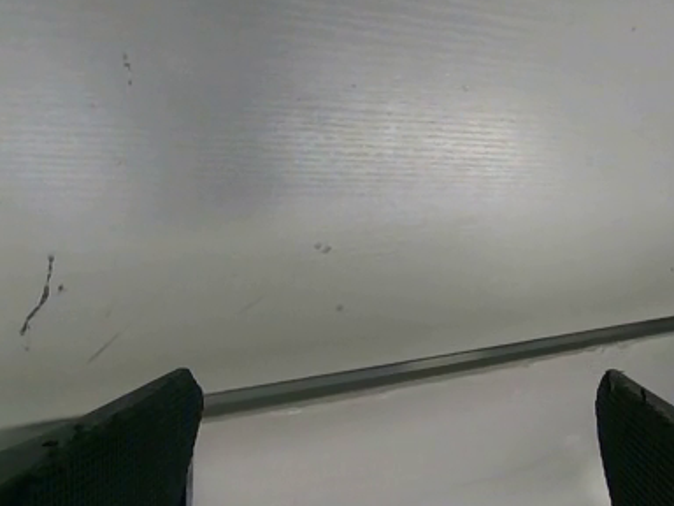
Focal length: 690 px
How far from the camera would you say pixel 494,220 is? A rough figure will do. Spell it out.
Thirty-seven centimetres.
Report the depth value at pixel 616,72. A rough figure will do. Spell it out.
Thirty-five centimetres.
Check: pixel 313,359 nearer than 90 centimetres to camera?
Yes.
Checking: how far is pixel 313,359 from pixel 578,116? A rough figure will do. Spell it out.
Nineteen centimetres.
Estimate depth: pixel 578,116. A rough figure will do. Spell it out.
Thirty-five centimetres.
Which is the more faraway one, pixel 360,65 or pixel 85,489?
Pixel 360,65.
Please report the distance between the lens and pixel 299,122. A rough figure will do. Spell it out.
Thirty centimetres.
